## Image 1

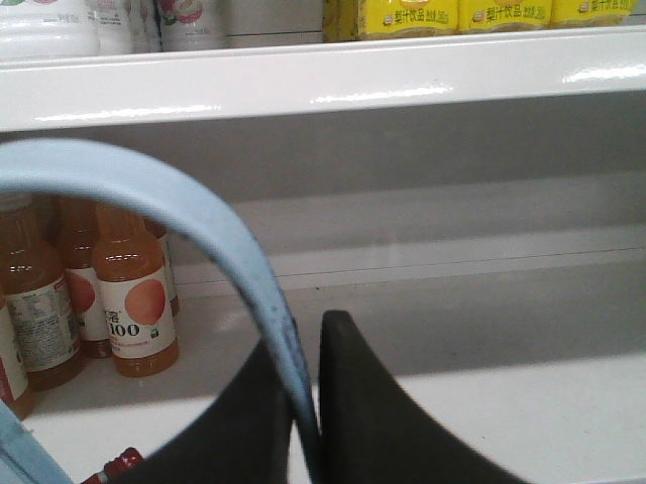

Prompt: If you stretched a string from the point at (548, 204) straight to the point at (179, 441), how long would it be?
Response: About 0.676 m

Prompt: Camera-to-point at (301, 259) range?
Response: About 0.665 m

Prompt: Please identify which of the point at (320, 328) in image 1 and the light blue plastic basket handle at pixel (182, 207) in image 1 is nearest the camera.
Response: The light blue plastic basket handle at pixel (182, 207) in image 1

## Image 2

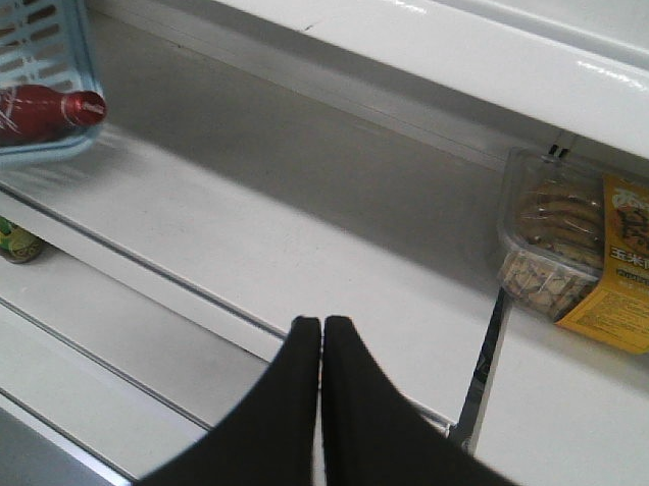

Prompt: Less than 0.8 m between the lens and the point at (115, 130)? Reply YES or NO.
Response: YES

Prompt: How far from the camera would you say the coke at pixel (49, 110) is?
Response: About 0.439 m

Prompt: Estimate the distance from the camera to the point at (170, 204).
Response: About 0.518 m

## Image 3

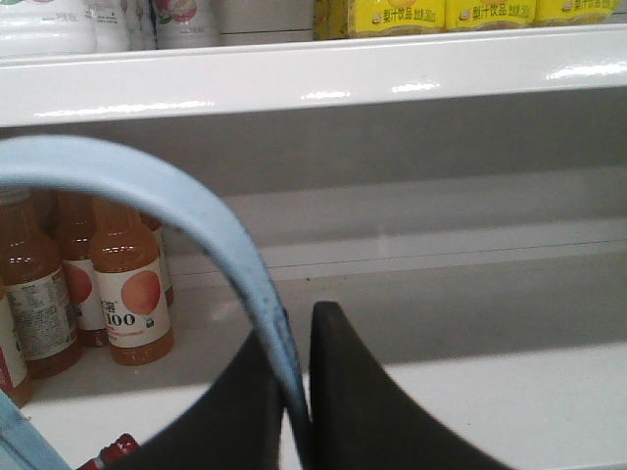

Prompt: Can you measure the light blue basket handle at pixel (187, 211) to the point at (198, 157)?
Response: About 0.526 m

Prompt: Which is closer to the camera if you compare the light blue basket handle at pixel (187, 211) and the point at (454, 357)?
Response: The light blue basket handle at pixel (187, 211)

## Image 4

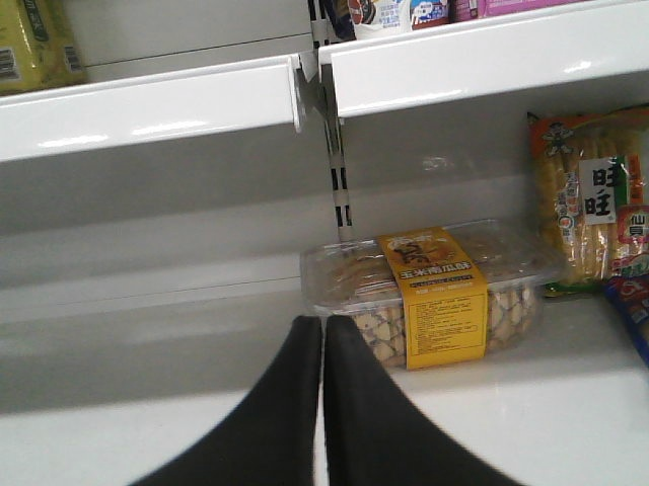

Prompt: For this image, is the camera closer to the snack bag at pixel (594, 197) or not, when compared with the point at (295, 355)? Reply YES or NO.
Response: NO

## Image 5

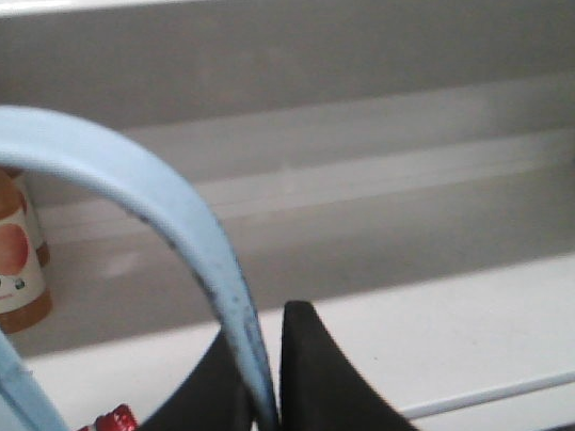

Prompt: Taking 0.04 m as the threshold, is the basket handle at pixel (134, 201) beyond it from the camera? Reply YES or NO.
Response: YES

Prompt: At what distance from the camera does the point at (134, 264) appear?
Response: About 0.546 m

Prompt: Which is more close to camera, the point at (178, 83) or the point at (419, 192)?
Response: The point at (178, 83)

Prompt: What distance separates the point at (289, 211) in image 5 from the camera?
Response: About 0.639 m

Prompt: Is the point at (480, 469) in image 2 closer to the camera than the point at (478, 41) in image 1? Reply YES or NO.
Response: YES

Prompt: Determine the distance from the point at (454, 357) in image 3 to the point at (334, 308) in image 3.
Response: About 0.409 m

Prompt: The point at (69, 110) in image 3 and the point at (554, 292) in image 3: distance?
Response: About 0.570 m

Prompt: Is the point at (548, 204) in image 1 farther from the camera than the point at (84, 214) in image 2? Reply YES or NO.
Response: YES

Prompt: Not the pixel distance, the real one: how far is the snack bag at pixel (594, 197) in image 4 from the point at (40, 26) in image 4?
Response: About 0.590 m

